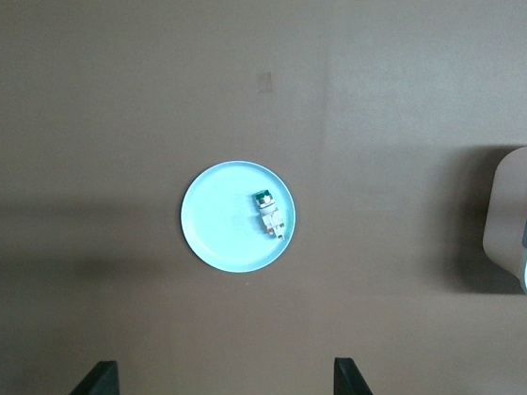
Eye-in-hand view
Operator: Move the end effector until it points at the light blue plate at (x=226, y=234) — how far in each direction, sideways and vertical? Give it in centimetres. Round it. Positive means left and up.
Robot: 3, 1
Operator: From the tips of the fingers, how far forward along the approach axis is the light blue plate at (x=226, y=234)? Give it in centimetres. Round it.
Robot: 45
